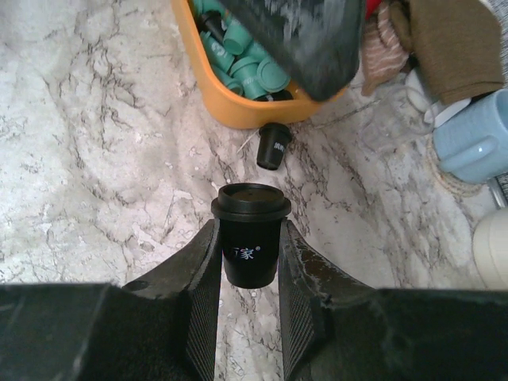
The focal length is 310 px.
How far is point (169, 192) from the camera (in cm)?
29.5
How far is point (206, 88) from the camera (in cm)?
30.0
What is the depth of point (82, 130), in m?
0.288
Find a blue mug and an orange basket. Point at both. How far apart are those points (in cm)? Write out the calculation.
Blue mug: pixel (471, 140), depth ≈ 37.9 cm
Orange basket: pixel (235, 111), depth ≈ 29.6 cm
Offset in the image plane ≈ 28.6 cm
Depth offset = 37.9 - 29.6 = 8.3 cm
Total distance = √(offset in the image plane² + depth offset²) = √(28.6² + 8.3²) = 29.8 cm
